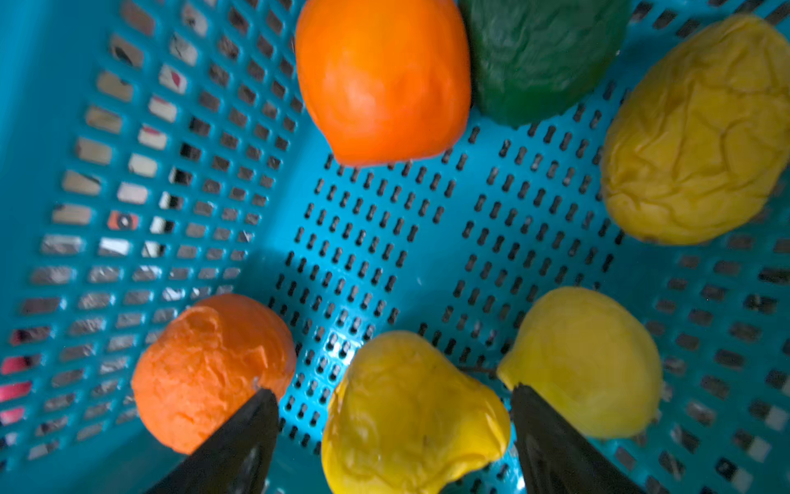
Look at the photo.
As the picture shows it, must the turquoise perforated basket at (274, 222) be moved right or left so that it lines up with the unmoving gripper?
right
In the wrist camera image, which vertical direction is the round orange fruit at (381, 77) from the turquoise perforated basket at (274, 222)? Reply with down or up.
up
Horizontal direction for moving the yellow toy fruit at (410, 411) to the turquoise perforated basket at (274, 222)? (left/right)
left
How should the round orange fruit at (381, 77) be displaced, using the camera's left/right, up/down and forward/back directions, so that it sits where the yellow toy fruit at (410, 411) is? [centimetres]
right 1.0 centimetres, down 11.0 centimetres, forward 0.7 centimetres
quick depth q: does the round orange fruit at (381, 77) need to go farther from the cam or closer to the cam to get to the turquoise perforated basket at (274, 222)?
farther
